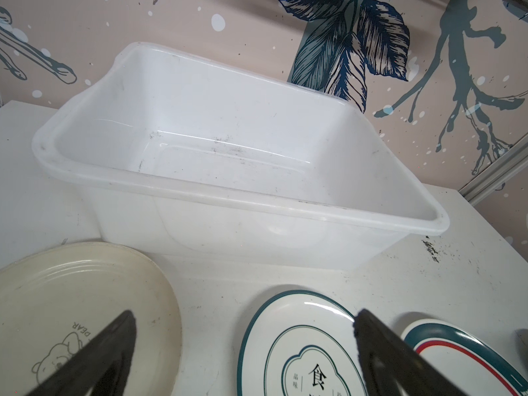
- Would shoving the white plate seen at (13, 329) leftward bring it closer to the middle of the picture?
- no
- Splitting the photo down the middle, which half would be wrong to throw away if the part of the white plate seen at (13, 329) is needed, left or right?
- left
